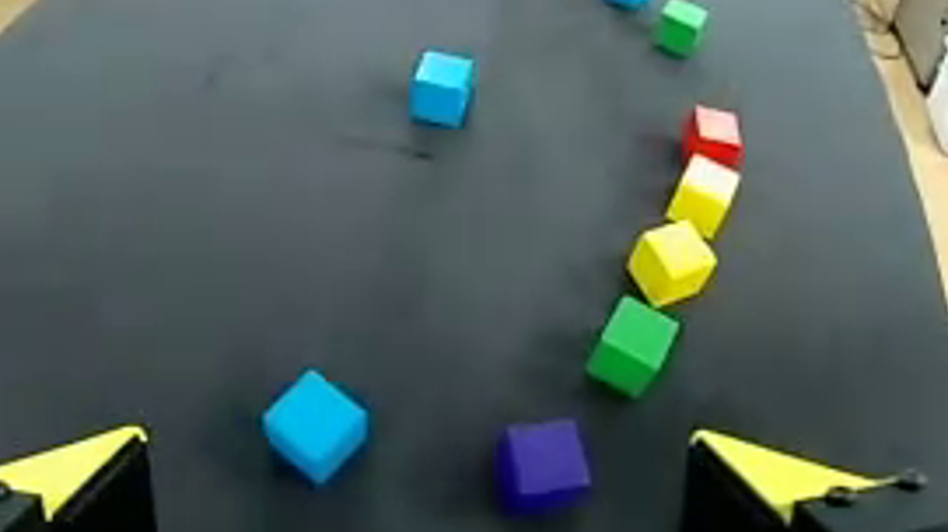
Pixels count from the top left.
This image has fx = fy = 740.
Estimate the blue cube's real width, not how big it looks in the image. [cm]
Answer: Probably around 3.8 centimeters.
